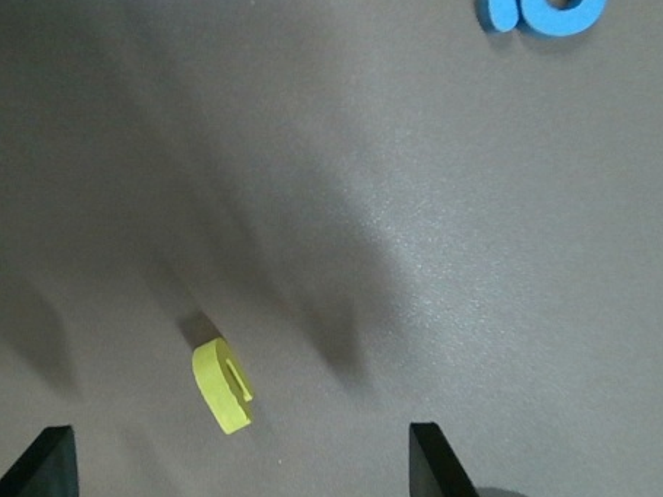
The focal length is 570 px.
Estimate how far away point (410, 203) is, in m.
0.173
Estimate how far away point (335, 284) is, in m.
0.177
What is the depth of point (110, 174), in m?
0.168
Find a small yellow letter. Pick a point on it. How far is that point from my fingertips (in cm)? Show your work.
Where the fingertips would meet: at (244, 432), depth ≈ 16.4 cm
Small yellow letter: at (222, 386), depth ≈ 15.9 cm
Forward = object depth - fingertip depth = 15.9 - 16.4 = -0.5 cm
Right of the fingertips ≈ -0.6 cm
Down from the fingertips ≈ -1.4 cm
Distance = √(forward² + right² + down²) = √((-0.5)² + (-0.6)² + (-1.4)²) = 1.6 cm
